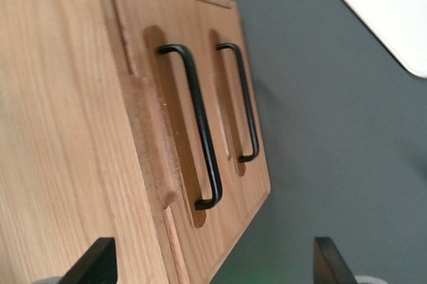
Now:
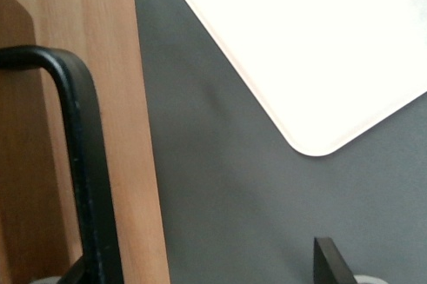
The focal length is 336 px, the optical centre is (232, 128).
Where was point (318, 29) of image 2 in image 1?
out of view
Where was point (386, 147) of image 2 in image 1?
out of view
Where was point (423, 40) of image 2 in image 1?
out of view
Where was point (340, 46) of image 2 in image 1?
out of view
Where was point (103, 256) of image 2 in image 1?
on the gripper
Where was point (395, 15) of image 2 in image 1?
out of view
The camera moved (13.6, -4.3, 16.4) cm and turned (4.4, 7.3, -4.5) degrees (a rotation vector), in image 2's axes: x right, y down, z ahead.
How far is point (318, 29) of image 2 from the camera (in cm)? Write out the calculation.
Match in image 1: out of view, so can't triangulate
Depth by eye: about 34.4 cm
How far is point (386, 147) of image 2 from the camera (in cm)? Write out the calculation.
Match in image 1: out of view, so can't triangulate
Depth by eye: about 34.3 cm
